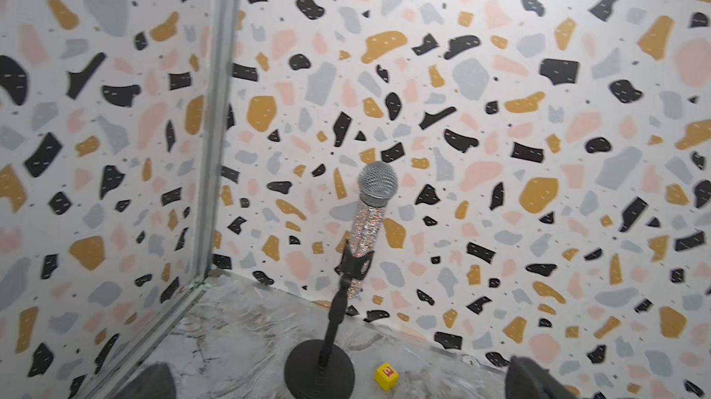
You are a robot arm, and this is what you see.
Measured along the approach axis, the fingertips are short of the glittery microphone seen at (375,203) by 13 in.
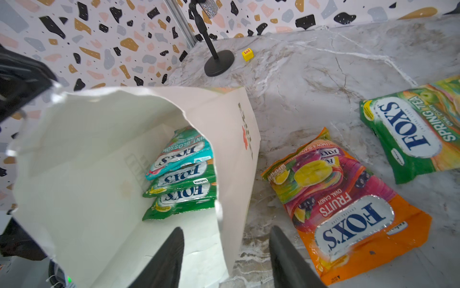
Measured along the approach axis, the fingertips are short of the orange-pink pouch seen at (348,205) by 4 in.
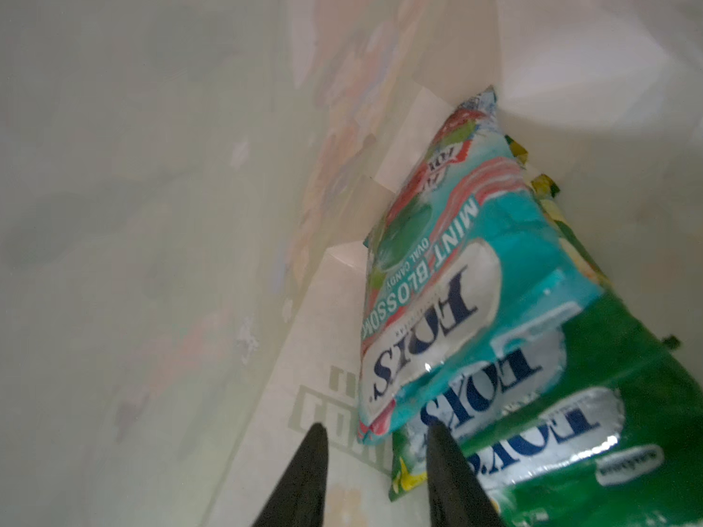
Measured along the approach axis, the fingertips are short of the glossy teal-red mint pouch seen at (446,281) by 2 in.
